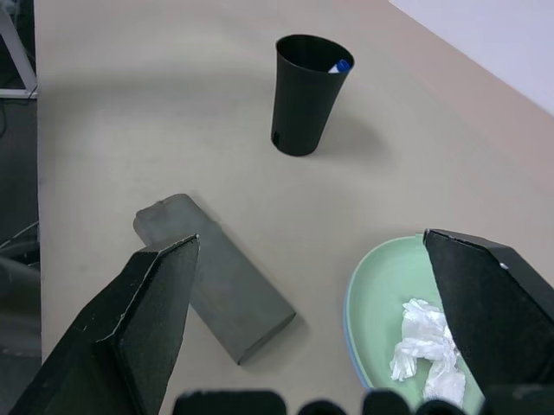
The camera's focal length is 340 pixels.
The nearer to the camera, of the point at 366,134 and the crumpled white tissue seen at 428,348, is the crumpled white tissue seen at 428,348.
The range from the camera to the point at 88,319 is 2.4 in.
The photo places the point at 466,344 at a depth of 3.3 in.
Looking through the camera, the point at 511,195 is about 16.9 in away.
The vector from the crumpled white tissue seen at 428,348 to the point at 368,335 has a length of 1.9 in.
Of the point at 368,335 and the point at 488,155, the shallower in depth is the point at 368,335.
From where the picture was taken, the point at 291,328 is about 10.6 in away.
